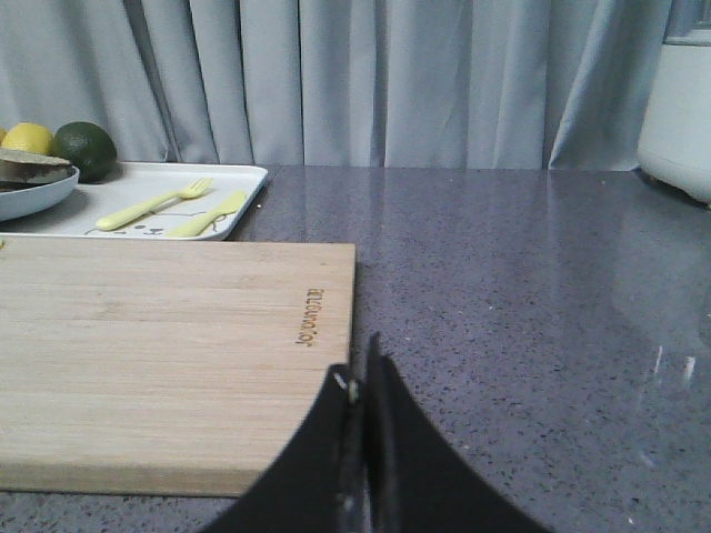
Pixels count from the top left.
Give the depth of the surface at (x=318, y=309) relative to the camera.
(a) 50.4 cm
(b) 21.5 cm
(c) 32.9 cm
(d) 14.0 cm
c
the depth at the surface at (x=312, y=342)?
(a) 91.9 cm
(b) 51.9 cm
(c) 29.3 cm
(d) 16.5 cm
c
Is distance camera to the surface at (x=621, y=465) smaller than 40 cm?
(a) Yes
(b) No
a
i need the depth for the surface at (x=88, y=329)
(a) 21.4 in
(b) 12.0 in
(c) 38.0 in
b
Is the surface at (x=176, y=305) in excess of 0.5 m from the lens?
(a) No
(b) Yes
a
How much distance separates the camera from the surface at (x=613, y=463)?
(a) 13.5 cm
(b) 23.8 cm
b
